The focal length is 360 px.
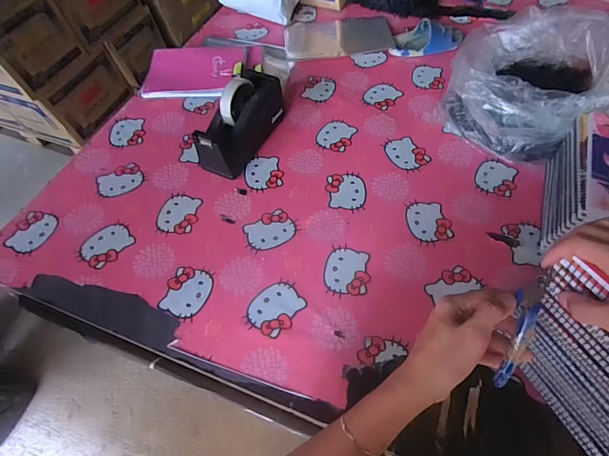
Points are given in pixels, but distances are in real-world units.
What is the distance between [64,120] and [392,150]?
6.378 feet

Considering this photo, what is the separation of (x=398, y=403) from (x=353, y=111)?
2.036 ft

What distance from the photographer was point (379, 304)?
0.550 metres

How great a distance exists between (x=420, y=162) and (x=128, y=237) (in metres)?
0.552

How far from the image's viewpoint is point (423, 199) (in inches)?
25.15

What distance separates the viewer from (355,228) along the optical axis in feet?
2.051

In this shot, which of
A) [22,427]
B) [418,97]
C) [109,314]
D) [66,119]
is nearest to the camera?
[109,314]

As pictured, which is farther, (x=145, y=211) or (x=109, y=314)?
(x=145, y=211)

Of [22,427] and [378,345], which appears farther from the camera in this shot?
[22,427]

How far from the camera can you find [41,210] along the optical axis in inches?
29.30

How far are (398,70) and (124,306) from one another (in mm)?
747

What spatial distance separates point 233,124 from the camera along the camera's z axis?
690 mm

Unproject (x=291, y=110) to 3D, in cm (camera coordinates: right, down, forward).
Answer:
(-2.5, -25.8, 80.1)

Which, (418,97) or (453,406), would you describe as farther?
(418,97)

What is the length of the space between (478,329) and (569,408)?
243 mm

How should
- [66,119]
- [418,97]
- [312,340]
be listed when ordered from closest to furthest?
[312,340] < [418,97] < [66,119]

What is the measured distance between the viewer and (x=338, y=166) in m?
0.704

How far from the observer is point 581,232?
0.304 meters

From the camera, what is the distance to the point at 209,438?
50.66 inches

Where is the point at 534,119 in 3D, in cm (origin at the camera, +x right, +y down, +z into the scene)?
(39.4, -18.6, 58.2)

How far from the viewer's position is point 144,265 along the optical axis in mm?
639

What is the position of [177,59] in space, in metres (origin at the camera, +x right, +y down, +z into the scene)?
(-0.307, -0.414, 0.933)

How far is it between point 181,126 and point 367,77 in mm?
432
